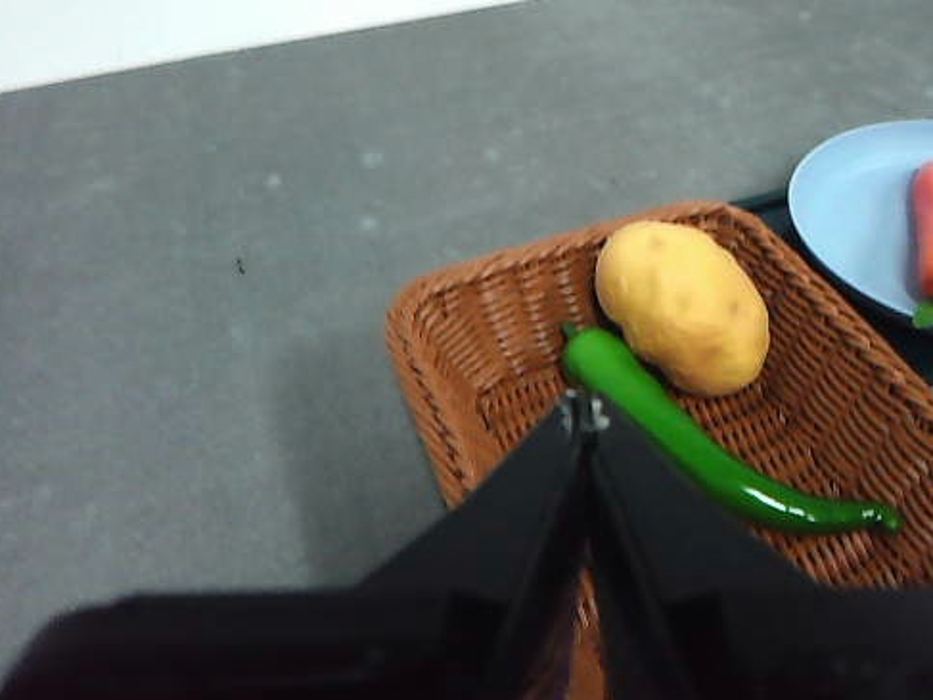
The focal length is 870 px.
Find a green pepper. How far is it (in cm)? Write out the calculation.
Location: (600, 361)
Opposite edges: (564, 355), (844, 528)
Apparent span = sqrt((844 - 564)**2 + (528 - 355)**2) = 329 px
Physical span ~ 14.0 cm
Depth = focal length * physical span / apparent span = 870 * 14.0 / 329 = 37.0 cm
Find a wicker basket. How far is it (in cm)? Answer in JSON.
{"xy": [840, 419], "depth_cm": 38.2}
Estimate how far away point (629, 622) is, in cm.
9.0
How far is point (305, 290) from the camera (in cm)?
49.9
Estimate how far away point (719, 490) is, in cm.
35.3
